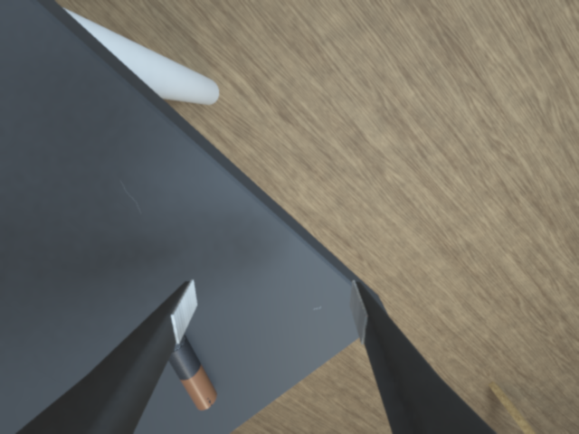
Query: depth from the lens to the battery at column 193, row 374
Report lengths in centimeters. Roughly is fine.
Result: 21 centimeters
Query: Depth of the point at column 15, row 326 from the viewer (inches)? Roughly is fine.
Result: 8 inches
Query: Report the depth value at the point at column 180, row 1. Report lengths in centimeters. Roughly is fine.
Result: 89 centimeters
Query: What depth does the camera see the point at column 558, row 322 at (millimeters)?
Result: 1388 millimeters
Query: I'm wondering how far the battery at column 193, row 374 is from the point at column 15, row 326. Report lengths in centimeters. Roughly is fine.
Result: 14 centimeters
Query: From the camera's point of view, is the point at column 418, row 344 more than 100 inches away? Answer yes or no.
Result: no
